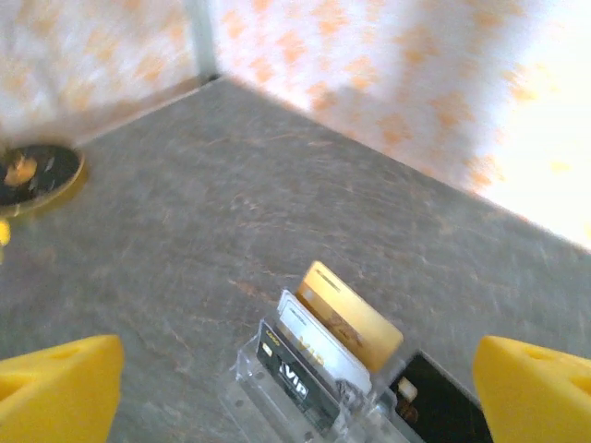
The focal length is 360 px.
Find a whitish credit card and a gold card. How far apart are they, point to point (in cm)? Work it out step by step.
Whitish credit card: pixel (325, 355), depth ≈ 25.7 cm
Gold card: pixel (355, 318), depth ≈ 26.2 cm
Offset across the image ≈ 3.4 cm
Depth offset = 26.2 - 25.7 = 0.5 cm
Straight-line distance = √(offset across the image² + depth offset²) = √(3.4² + 0.5²) = 3.4 cm
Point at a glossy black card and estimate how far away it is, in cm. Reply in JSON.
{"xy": [440, 395], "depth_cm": 22.2}
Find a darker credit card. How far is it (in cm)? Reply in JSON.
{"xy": [293, 377], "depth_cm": 27.9}
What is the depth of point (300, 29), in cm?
56.5
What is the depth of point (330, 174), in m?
0.527
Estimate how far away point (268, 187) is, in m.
0.505
